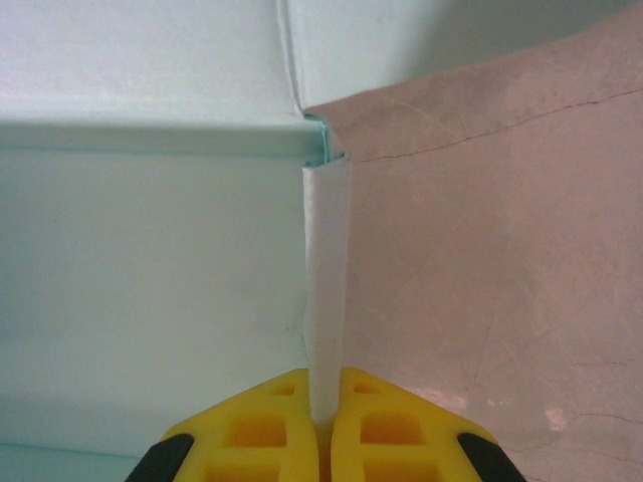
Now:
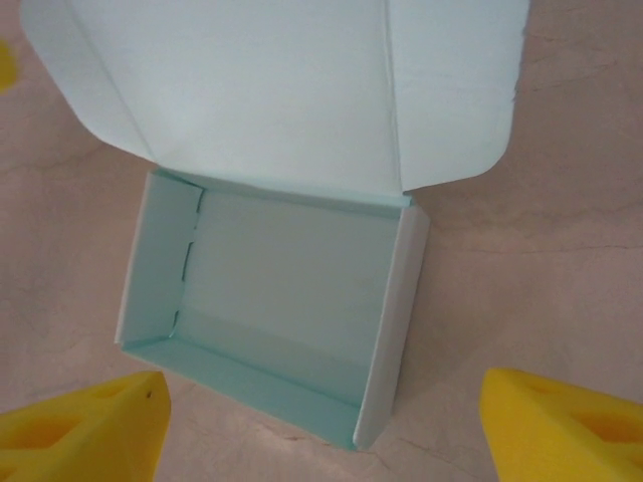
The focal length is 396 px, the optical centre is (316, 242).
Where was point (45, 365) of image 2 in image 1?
out of view
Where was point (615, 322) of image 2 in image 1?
[589, 224]
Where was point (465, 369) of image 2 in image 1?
[394, 331]
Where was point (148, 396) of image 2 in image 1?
on the gripper
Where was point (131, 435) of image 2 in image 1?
on the gripper
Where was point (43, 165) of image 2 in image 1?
out of view
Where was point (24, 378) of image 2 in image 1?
out of view
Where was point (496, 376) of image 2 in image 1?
on the gripper
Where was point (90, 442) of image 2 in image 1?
on the gripper
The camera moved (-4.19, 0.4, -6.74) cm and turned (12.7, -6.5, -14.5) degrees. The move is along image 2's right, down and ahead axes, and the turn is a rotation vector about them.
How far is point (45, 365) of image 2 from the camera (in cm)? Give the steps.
Match in image 1: out of view, so can't triangulate
Estimated depth: about 31.3 cm
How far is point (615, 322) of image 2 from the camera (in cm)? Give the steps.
Match in image 1: (589, 224)
Lens distortion: small
With the camera's turn undone = (589, 224) rotated by (-12.7, 6.5, 14.5) degrees = (656, 399)
Disparity in y = 399 - 322 = 77 px
Pixels from centre = 399 - 242 = 157 px
Depth = (focal length * move down - pixels from centre * move ahead) / disparity = (396 * 0.4 - 157 * (-6.74)) / 77 = (158.4 - (-1058.18)) / 77 = 1216.58 / 77 = 15.8 cm
